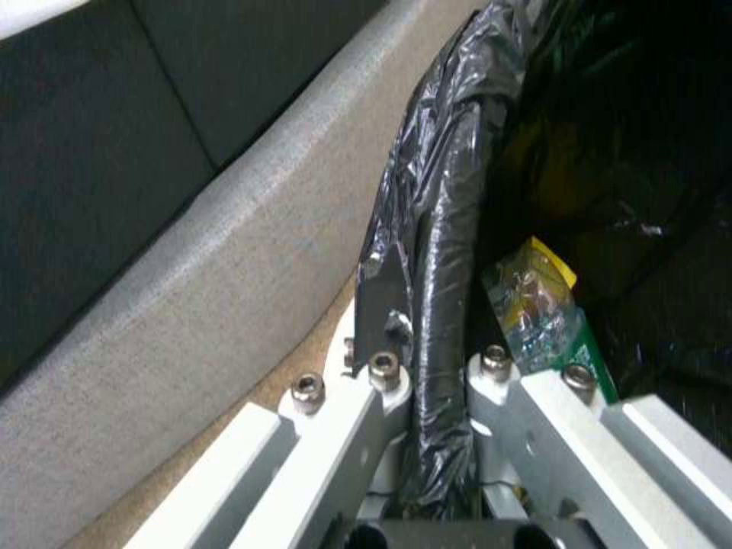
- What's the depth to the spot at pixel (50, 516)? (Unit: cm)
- Around 33 centimeters.
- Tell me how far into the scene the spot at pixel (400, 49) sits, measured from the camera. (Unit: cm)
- The depth is 40 centimeters.
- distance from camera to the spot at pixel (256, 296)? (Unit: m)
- Looks like 0.36 meters.
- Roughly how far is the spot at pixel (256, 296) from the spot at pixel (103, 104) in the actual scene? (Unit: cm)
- roughly 17 centimeters
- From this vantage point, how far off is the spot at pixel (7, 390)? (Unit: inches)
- Maybe 10 inches.
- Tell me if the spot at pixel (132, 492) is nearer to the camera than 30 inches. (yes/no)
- yes
